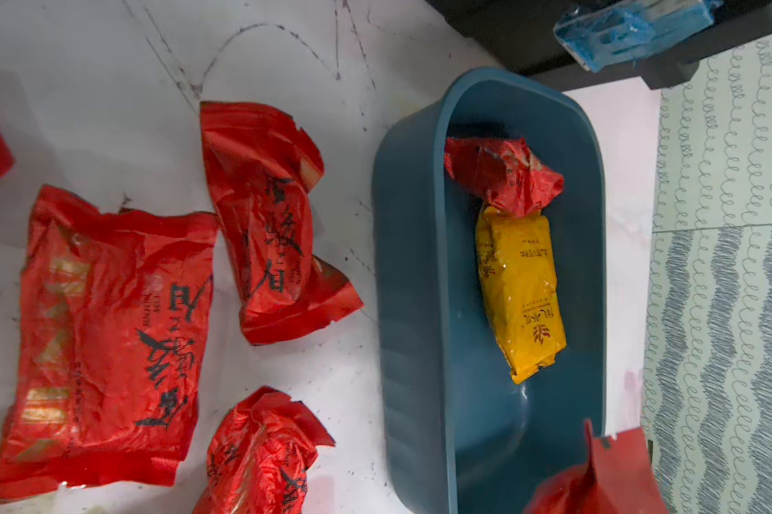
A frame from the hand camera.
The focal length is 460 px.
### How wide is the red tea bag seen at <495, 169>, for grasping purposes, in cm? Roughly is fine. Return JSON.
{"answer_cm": 4}

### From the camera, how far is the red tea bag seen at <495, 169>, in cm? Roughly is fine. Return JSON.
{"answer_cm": 26}

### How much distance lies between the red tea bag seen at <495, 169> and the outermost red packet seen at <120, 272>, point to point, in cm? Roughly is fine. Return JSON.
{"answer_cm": 18}

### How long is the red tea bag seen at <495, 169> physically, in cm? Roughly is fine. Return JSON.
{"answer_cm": 7}

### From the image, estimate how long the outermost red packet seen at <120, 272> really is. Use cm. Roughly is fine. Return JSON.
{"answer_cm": 9}

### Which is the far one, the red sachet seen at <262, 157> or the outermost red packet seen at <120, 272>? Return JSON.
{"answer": "red sachet"}

